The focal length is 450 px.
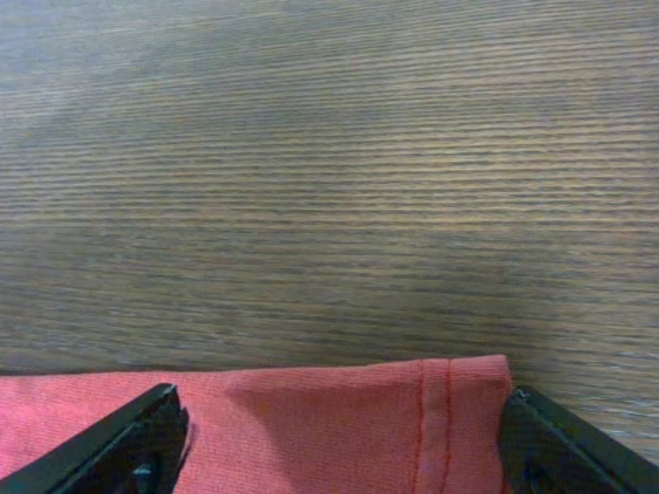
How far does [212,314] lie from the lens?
128 millimetres

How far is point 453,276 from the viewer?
0.118 m

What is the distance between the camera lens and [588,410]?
9.9 centimetres

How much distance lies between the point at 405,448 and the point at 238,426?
4.2cm

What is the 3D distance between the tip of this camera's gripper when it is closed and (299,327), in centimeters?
3.2

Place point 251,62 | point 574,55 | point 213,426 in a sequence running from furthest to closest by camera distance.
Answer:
point 251,62
point 574,55
point 213,426

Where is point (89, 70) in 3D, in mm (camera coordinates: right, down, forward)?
(-97, -72, 182)

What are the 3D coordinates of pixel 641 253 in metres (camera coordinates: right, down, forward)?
(0.079, 0.002, 0.110)

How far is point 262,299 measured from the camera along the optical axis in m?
0.127

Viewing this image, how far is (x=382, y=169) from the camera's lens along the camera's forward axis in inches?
5.32

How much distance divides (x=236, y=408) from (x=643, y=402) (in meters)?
0.096

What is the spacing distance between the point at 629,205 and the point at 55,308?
17.0 cm

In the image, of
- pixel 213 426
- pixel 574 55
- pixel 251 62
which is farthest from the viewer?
pixel 251 62

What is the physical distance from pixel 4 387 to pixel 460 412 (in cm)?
12.9

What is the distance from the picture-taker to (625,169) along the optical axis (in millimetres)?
120

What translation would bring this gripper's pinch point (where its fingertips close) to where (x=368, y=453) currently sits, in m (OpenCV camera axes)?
(0.007, 0.014, 0.010)

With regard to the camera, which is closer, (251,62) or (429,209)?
(429,209)

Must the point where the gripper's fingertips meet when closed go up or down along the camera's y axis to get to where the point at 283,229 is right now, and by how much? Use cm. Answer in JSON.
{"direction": "up", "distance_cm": 4.0}

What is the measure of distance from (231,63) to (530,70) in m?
0.105

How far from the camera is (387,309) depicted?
0.389 ft

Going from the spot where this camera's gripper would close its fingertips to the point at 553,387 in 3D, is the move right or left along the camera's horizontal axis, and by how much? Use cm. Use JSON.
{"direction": "right", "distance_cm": 5.0}

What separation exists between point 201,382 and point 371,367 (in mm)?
46

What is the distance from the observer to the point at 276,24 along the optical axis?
170 millimetres

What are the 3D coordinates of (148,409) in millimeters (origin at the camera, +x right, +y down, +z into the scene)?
(-32, 29, 80)

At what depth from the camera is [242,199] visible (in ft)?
0.465

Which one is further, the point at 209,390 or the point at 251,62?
the point at 251,62

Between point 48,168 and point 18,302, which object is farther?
point 48,168
